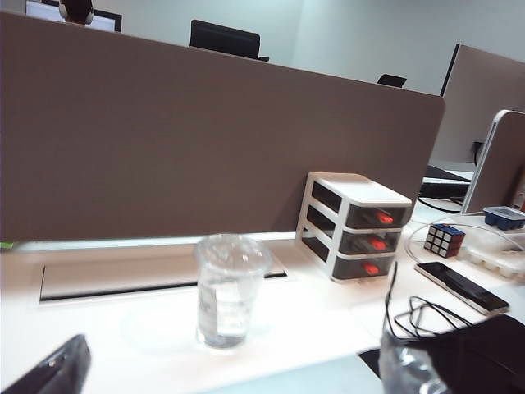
**Need the cup at pixel (230, 287)'s length. In m, please. Return JSON.**
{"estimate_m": 0.138}

**Report the depth value at the cup at pixel (230, 287). In m, please. Return JSON.**
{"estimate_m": 0.419}

**Could you tell me how far apart the cup at pixel (230, 287) and the phone at pixel (461, 286) really are in m? Return JSON.**
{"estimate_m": 0.508}

**Find the true width of the cup at pixel (230, 287). In m, please. Return JSON.**
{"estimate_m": 0.071}

